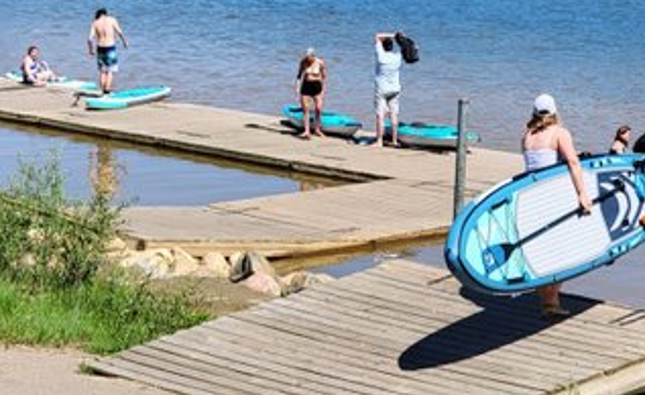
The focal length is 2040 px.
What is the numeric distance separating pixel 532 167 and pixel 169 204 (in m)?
10.1

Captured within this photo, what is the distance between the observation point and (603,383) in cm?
1473

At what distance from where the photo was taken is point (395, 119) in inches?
1141

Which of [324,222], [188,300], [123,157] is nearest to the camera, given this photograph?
[188,300]

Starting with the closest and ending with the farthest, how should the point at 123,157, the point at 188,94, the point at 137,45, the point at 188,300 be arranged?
the point at 188,300 < the point at 123,157 < the point at 188,94 < the point at 137,45

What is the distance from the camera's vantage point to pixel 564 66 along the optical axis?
43701 millimetres

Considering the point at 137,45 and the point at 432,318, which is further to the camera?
the point at 137,45

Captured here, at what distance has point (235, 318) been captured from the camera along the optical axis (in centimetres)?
1643

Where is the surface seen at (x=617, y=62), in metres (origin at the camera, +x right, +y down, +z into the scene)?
(6.49, -2.98, 44.74)

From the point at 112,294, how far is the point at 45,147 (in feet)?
44.4

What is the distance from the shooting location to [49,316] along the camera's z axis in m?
16.3

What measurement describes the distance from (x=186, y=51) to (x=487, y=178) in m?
20.2

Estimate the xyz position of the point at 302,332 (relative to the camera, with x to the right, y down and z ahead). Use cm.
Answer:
(-16, 106, 1601)

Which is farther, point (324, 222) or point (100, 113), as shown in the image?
point (100, 113)

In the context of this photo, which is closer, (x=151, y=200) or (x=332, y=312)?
(x=332, y=312)

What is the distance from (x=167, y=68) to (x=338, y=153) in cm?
1426

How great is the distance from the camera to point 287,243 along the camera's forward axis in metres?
22.4

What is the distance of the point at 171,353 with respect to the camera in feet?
51.1

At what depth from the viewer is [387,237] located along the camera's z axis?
75.2 feet

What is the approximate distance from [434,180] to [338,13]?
2934 centimetres

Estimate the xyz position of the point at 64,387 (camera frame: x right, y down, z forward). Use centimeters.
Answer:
(-183, 135, 1452)

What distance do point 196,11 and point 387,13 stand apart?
17.2ft

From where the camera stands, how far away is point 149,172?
93.5 ft
